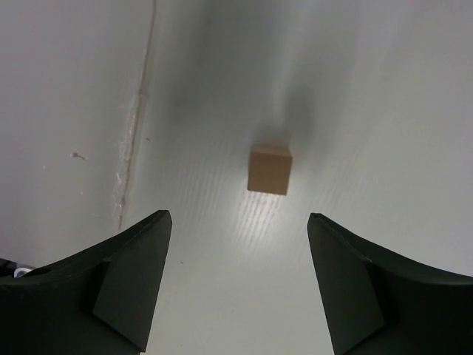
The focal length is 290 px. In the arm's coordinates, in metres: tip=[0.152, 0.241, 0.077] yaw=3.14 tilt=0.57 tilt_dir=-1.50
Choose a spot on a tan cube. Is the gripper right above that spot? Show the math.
Tan cube: at (270, 160)
Where the gripper would land: (243, 175)
Offset right in the picture ≈ 0.020 m
Offset up in the picture ≈ 0.018 m
Picture right, in the arm's axes = (cos(yaw), sin(yaw)) = (cos(3.14), sin(3.14)) = (-1.000, 0.002)
Picture up, in the arm's axes = (-sin(yaw), cos(yaw)) = (-0.002, -1.000)
Move = offset right × picture right + offset up × picture up = 0.020 × (-1.000, 0.002) + 0.018 × (-0.002, -1.000) = (-0.020, -0.018) m
New position = tip + move = (0.152, 0.241) + (-0.020, -0.018) = (0.132, 0.223) m
Distance to move = √((-0.020)² + (-0.018)²) = 0.027 m
Lined up (within 0.02 m)? 0.027 ≥ 0.02, so no
